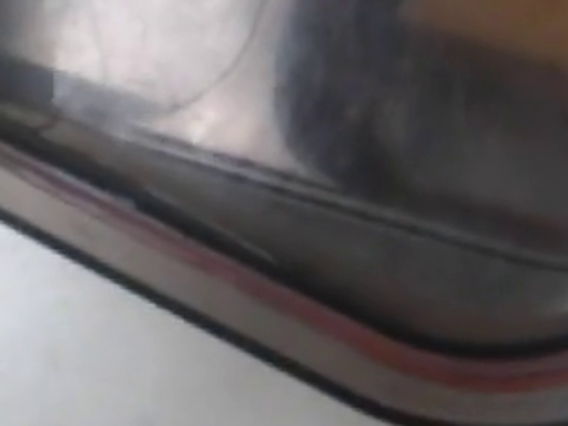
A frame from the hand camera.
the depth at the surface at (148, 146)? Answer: 19.8 cm or so.
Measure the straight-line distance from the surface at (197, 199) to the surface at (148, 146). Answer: About 1.6 cm apart.
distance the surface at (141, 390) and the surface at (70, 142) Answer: Looks like 5.5 cm.
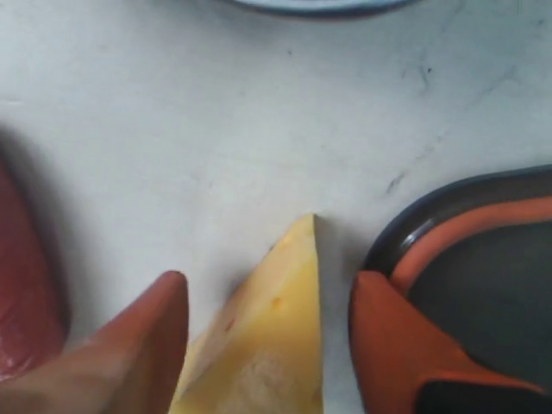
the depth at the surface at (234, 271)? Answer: 13.5 cm or so.
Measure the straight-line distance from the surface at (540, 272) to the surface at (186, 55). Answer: About 12.0 cm apart.
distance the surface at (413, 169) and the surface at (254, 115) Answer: Looks like 4.9 cm.
